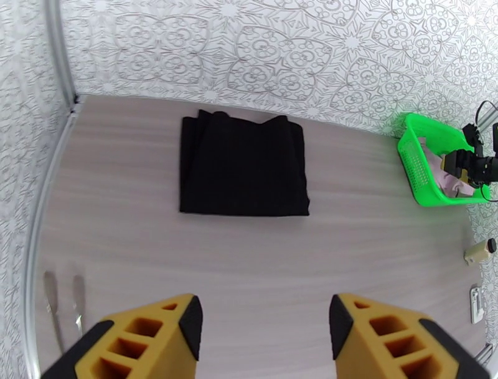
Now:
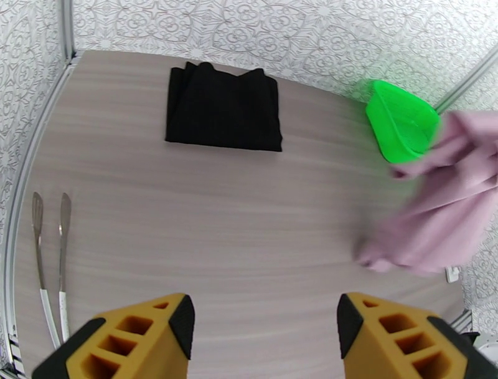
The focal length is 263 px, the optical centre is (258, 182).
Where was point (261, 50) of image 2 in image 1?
[283, 90]
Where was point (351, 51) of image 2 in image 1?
[382, 85]
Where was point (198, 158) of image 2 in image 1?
[217, 229]
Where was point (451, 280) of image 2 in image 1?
[475, 321]
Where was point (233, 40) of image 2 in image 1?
[250, 80]
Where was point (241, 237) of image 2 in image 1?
[264, 315]
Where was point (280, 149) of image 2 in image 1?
[307, 213]
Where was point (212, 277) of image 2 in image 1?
[234, 354]
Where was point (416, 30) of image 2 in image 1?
[451, 57]
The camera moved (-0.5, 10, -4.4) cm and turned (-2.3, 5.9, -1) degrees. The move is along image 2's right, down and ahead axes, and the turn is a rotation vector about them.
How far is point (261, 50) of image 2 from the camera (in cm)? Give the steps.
Match in image 1: (283, 90)
Lens distortion: too large to triangulate
Depth by eye: about 57.9 cm
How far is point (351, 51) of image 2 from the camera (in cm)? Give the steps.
Match in image 1: (382, 85)
Lens distortion: too large to triangulate
Depth by eye: about 58.8 cm
